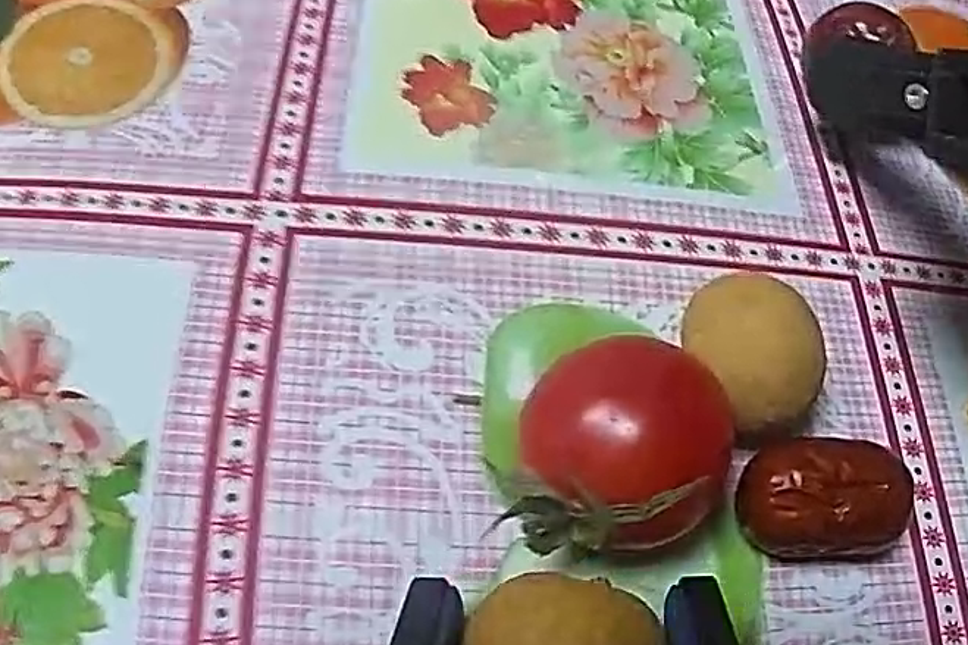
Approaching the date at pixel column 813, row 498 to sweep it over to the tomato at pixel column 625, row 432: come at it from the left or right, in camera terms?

right

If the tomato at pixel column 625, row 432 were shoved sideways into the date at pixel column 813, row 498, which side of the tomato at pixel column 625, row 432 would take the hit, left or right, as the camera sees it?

right

